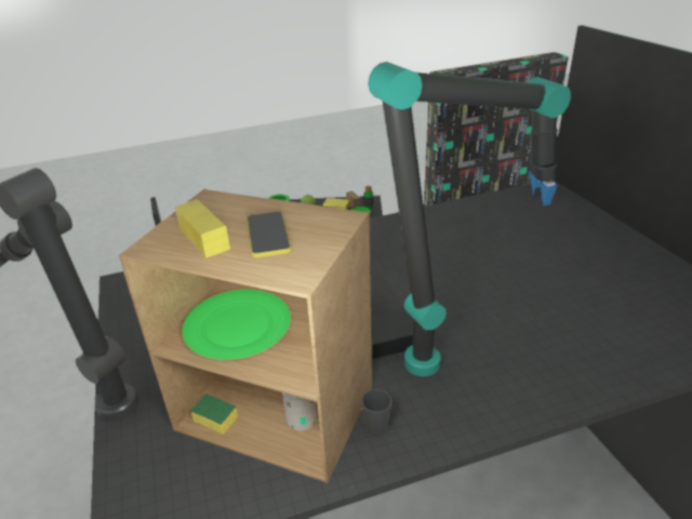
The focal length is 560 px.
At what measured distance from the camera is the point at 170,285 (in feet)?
3.77

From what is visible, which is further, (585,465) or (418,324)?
(585,465)

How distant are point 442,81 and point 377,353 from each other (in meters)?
0.71

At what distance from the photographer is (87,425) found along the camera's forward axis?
2.48m

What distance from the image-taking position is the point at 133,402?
130.4cm

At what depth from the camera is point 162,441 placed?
4.063 feet

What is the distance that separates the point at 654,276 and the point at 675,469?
0.77 m

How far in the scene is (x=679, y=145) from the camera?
5.517ft

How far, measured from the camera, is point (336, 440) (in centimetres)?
115.2

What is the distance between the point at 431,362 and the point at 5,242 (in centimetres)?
102.4

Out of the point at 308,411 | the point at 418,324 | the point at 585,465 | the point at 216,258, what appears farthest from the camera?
the point at 585,465

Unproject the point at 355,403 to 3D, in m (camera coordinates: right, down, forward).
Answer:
(0.019, 0.322, 1.239)

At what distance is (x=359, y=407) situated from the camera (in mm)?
1279

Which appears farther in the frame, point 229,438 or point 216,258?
point 229,438

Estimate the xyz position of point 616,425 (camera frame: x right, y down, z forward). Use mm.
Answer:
(1053, 648, 2220)

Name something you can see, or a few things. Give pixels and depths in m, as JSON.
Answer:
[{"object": "sponge", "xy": [214, 413], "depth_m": 1.247}, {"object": "box", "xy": [390, 333], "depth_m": 1.441}, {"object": "plate", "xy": [236, 324], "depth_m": 1.186}, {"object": "block", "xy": [202, 228], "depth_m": 0.969}]

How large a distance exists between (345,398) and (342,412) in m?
0.03

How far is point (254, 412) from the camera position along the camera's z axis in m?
1.29
